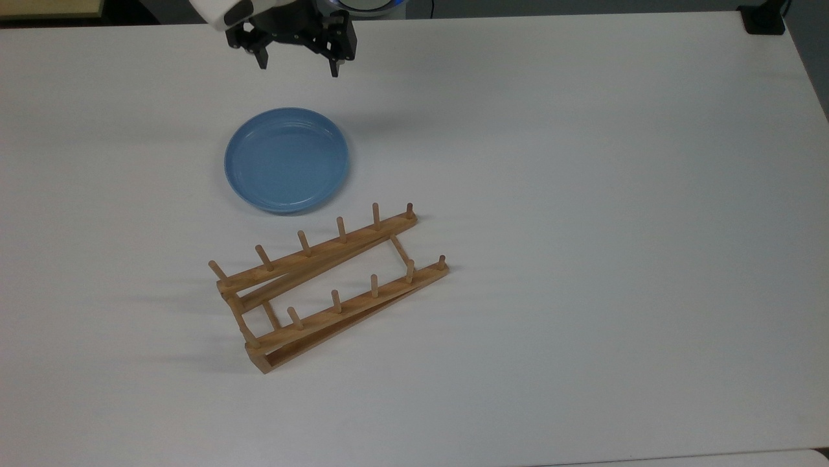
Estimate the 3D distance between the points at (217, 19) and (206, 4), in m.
0.02
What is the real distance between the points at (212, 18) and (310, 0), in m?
0.12
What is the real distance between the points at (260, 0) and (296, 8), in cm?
5.2
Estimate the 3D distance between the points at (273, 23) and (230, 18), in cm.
6.1
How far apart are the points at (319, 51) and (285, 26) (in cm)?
7.4
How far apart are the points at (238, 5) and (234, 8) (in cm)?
0.4
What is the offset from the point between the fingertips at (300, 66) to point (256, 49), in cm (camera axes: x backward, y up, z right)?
4.5, 0.7, -4.4
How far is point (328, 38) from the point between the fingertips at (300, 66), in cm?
7.0
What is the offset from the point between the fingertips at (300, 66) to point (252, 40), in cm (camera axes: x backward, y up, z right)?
4.6, 1.8, -4.9
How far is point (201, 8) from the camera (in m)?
0.55
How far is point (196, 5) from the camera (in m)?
0.55
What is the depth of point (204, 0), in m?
0.54
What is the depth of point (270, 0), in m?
0.56
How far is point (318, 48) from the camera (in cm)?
67.9
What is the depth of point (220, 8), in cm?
54.0
